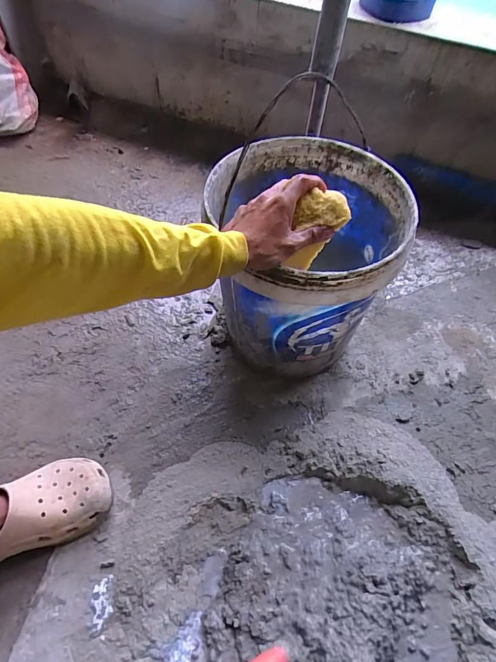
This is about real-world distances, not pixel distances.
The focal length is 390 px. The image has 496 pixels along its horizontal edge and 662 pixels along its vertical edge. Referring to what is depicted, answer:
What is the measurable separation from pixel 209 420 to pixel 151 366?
6.23 inches

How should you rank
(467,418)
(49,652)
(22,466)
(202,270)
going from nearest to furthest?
(202,270) < (49,652) < (22,466) < (467,418)

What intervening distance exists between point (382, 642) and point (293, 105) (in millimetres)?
1172

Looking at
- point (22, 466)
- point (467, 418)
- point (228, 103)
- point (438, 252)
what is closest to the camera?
point (22, 466)

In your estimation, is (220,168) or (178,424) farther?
(178,424)

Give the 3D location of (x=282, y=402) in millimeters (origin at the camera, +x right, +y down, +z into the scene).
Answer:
(64, 134, 718)

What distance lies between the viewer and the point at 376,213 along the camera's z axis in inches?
25.60

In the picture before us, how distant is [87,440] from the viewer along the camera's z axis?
66.6 cm

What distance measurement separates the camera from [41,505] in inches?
21.60

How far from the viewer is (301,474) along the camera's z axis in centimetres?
61.9

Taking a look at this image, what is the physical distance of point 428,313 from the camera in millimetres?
845

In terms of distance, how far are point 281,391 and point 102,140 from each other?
877 mm

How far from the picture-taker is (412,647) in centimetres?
52.2

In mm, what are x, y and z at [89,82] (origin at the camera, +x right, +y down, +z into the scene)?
(-483, -755, 1176)

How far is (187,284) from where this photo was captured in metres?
0.414

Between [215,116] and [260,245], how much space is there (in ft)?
3.089

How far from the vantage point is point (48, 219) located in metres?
0.295

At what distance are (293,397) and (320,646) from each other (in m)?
0.360

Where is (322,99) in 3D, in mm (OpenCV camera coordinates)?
(154, -476, 794)

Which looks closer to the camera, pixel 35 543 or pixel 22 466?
pixel 35 543

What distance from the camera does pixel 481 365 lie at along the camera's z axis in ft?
2.530

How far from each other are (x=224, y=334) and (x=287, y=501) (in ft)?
1.087

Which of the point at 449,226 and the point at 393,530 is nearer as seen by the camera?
the point at 393,530
